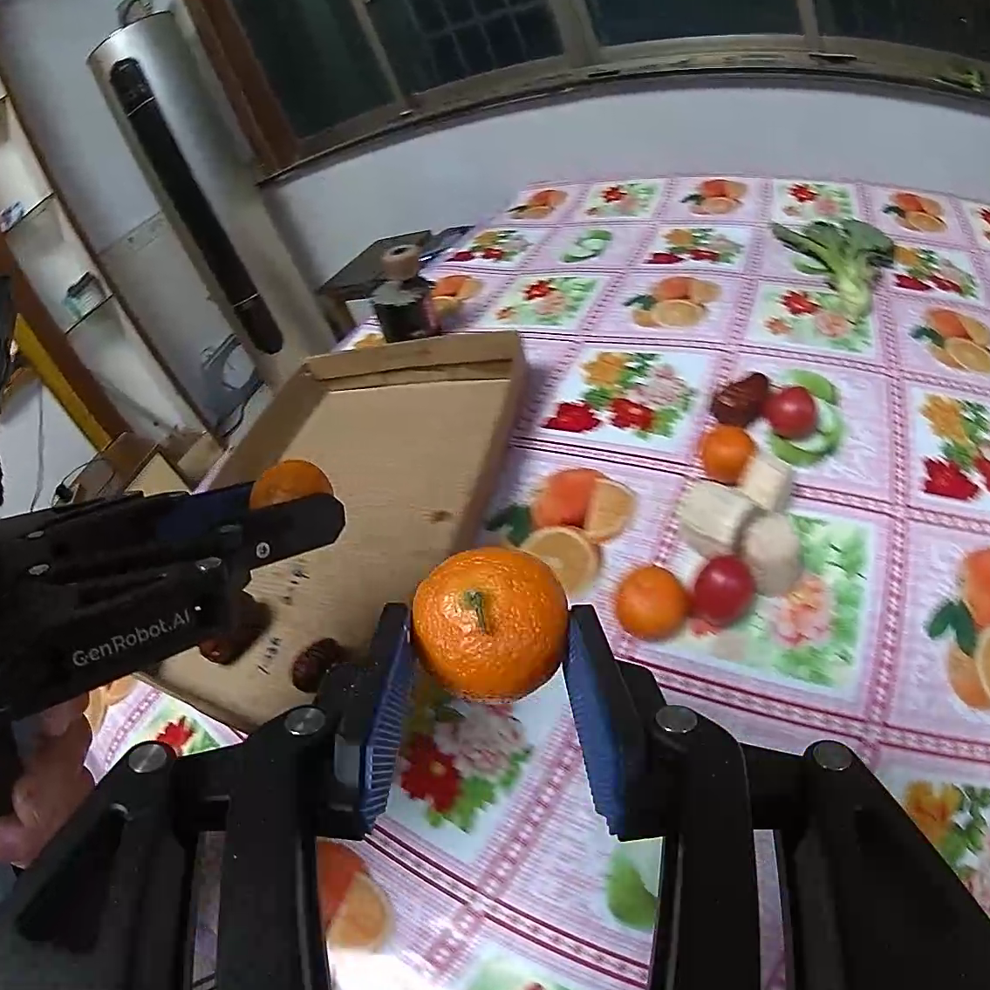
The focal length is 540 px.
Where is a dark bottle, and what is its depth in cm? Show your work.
Pixel: (406, 311)
Edge pixels: (371, 302), (431, 287)
Size in the image = sqrt((431 - 371)**2 + (302 - 287)**2) = 62 px
Physical size ~ 5.5 cm
Depth = focal length * physical size / size in the image = 540 * 5.5 / 62 = 47.9 cm
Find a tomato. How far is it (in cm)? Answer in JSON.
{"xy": [725, 587], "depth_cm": 21.0}
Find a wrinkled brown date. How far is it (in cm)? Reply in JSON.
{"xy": [740, 402], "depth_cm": 28.8}
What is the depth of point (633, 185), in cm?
61.3
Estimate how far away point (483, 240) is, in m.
0.626
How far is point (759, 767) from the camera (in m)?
0.070
